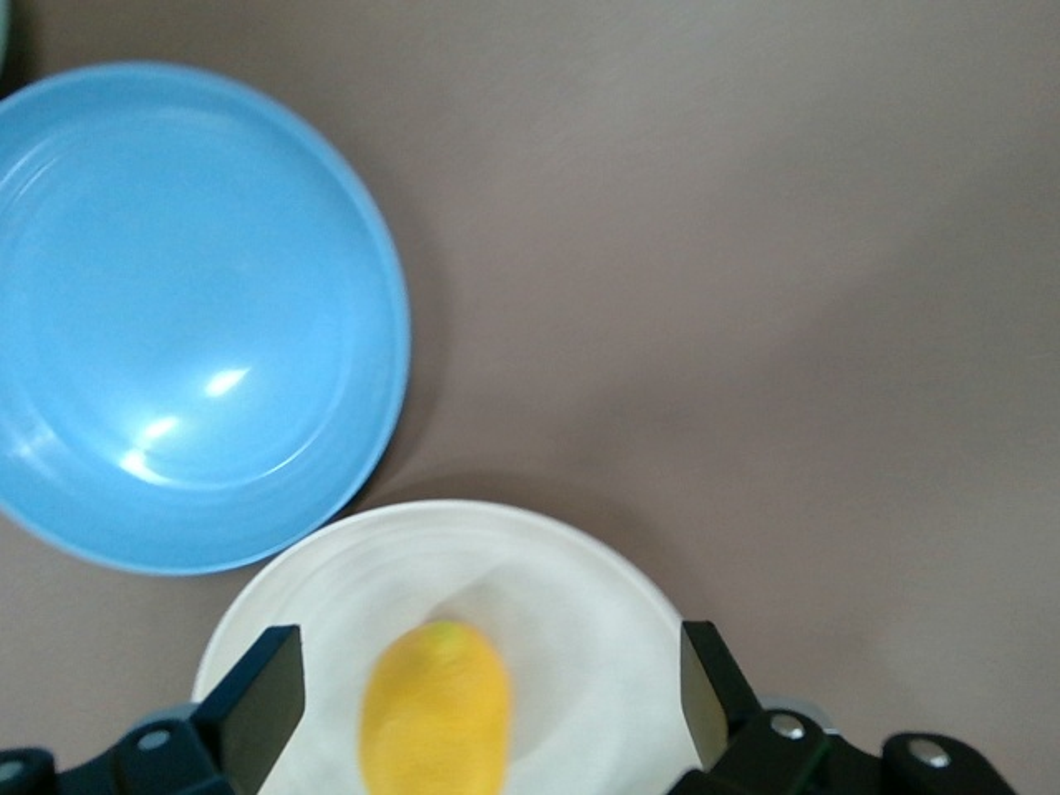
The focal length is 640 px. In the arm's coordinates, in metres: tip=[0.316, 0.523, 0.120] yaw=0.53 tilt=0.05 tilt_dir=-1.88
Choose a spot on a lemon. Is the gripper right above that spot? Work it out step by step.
Lemon: at (436, 716)
Where the gripper would land: (512, 518)
Offset right in the picture ≈ -0.028 m
Offset up in the picture ≈ -0.067 m
Picture right, in the arm's axes = (cos(yaw), sin(yaw)) = (cos(0.53), sin(0.53)) = (0.863, 0.506)
Picture up, in the arm's axes = (-sin(yaw), cos(yaw)) = (-0.506, 0.863)
Move = offset right × picture right + offset up × picture up = -0.028 × (0.863, 0.506) + (-0.067) × (-0.506, 0.863) = (0.010, -0.072) m
New position = tip + move = (0.316, 0.523) + (0.010, -0.072) = (0.326, 0.451) m
Length of the move = √(0.010² + (-0.072)²) = 0.073 m
Lined up (within 0.02 m)? 0.073 ≥ 0.02, so no
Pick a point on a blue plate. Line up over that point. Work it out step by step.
Blue plate: at (204, 305)
Where the gripper would land: (512, 518)
Offset right in the picture ≈ -0.125 m
Offset up in the picture ≈ 0.085 m
Picture right, in the arm's axes = (cos(yaw), sin(yaw)) = (cos(0.53), sin(0.53)) = (0.863, 0.506)
Picture up, in the arm's axes = (-sin(yaw), cos(yaw)) = (-0.506, 0.863)
Move = offset right × picture right + offset up × picture up = -0.125 × (0.863, 0.506) + 0.085 × (-0.506, 0.863) = (-0.151, 0.010) m
New position = tip + move = (0.316, 0.523) + (-0.151, 0.010) = (0.165, 0.533) m
Length of the move = √((-0.151)² + 0.010²) = 0.151 m
Lined up before the move (within 0.02 m)? 0.151 ≥ 0.02, so no
